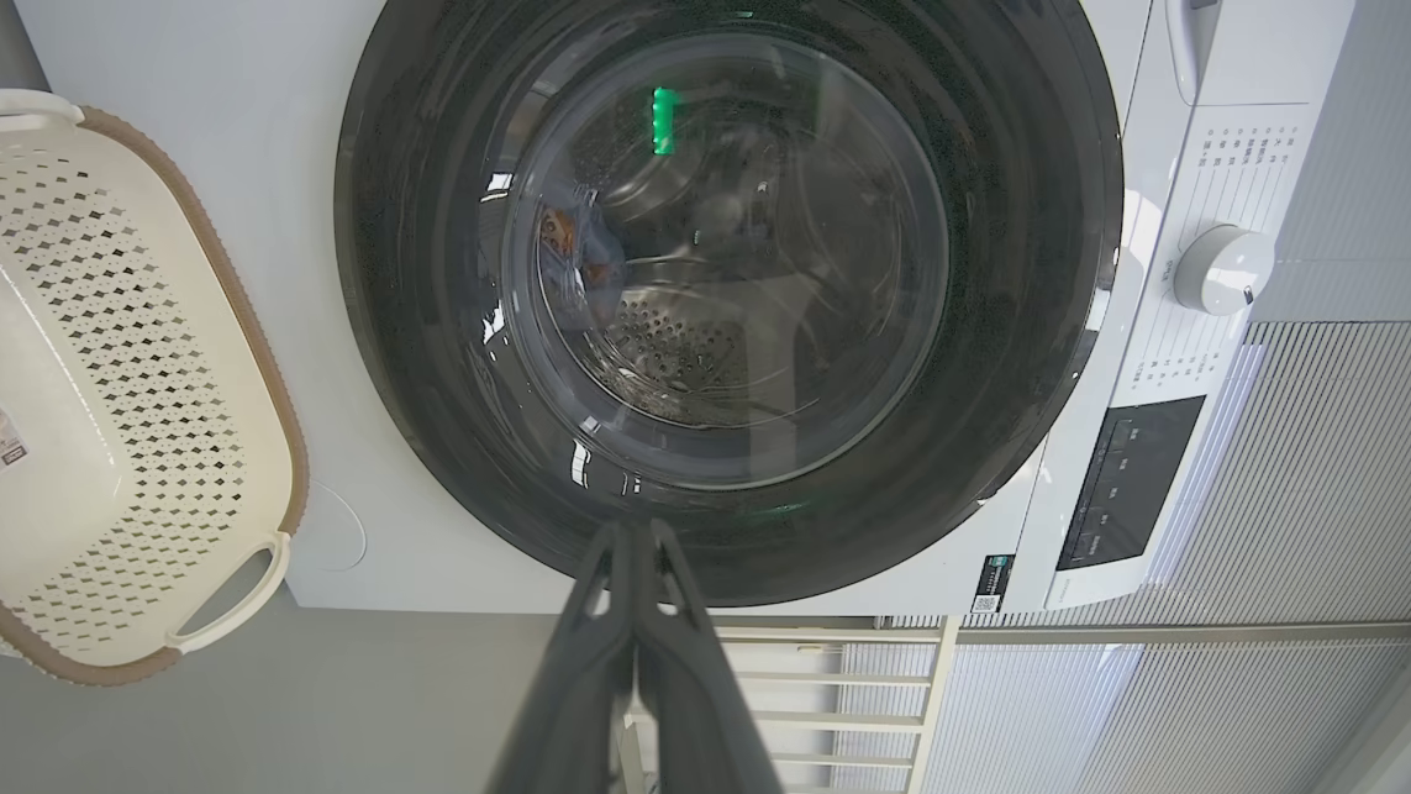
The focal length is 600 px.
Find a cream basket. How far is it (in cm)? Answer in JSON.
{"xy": [84, 458], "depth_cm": 41.8}
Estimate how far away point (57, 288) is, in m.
0.39
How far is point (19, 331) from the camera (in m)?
0.38
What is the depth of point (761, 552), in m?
0.45
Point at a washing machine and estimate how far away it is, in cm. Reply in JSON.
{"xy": [769, 273], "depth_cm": 42.6}
